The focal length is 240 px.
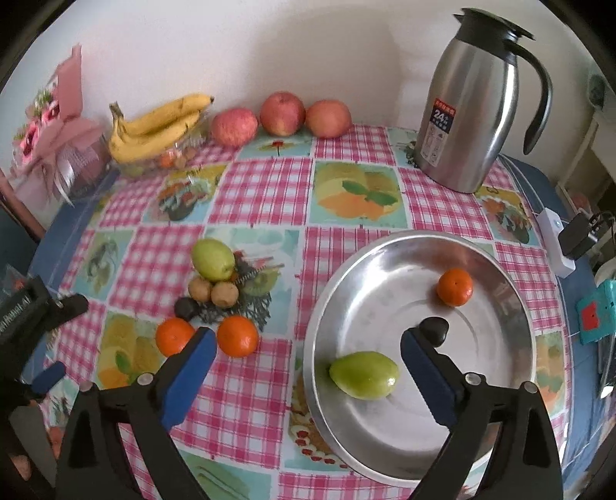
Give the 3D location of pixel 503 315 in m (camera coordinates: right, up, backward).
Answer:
(0.209, -0.054, -0.182)

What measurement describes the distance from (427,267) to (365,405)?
14.8cm

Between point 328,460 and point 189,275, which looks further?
point 189,275

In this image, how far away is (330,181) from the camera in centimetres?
28.9

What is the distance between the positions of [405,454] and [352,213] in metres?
0.25

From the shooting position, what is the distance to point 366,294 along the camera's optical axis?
214 mm

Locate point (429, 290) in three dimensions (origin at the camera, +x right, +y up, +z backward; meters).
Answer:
(0.123, -0.026, -0.215)

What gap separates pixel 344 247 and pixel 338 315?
0.262 ft

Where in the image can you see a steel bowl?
[512, 308]

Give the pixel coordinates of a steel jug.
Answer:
(466, 112)

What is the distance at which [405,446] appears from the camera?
14.5 cm

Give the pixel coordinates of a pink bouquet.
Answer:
[58, 127]

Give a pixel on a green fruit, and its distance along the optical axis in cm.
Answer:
(213,259), 20.9 cm

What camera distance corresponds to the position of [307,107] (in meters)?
0.36

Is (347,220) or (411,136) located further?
(411,136)

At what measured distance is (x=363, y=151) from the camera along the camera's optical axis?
0.33 m

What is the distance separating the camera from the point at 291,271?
235 mm

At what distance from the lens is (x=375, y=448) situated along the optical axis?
5.58 inches

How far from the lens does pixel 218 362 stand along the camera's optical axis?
193 millimetres

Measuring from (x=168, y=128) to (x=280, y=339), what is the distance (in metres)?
0.37

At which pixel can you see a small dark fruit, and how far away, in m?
[435,329], 0.177 m
